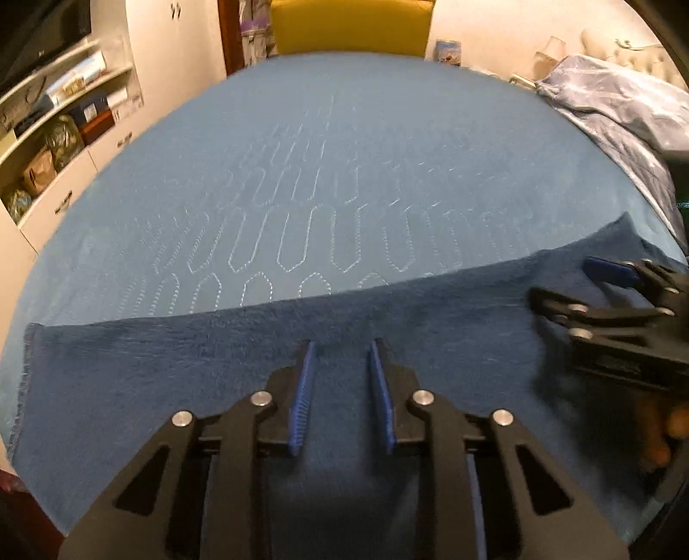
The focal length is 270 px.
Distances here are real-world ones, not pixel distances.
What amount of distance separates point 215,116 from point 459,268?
0.452 m

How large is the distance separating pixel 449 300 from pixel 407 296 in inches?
0.95

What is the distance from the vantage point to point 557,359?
112mm

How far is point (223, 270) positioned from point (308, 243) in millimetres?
60

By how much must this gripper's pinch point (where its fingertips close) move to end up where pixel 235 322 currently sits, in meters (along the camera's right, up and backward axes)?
(-0.060, 0.014, -0.012)

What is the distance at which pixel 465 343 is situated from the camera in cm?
12.6

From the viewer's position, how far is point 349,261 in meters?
0.161

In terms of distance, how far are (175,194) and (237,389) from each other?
208mm

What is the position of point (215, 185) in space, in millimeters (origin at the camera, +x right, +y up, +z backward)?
(-118, 94, -217)

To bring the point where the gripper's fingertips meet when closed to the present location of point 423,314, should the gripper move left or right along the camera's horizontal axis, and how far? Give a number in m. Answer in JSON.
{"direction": "right", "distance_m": 0.044}

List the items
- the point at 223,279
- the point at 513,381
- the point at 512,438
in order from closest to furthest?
1. the point at 512,438
2. the point at 513,381
3. the point at 223,279

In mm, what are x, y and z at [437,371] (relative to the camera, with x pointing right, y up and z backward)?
(46, -41, -119)

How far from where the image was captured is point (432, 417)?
0.223 feet

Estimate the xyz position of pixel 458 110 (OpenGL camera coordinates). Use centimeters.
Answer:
(20.8, 31.4, -36.5)

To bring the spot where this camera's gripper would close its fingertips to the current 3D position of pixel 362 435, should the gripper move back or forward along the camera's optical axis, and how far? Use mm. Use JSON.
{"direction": "back", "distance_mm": 24}

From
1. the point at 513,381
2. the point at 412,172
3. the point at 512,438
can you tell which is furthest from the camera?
the point at 412,172

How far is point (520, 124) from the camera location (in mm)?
376

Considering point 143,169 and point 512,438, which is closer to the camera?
point 512,438

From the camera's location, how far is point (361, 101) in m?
0.351

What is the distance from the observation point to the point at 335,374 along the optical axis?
12.3 centimetres

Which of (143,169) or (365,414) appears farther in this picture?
(143,169)

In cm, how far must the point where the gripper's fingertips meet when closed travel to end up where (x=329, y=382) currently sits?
1.5

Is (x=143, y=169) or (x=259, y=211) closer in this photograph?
(x=259, y=211)

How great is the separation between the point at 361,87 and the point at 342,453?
1.870 ft

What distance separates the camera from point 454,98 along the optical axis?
41.6cm

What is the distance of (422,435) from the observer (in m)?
0.065
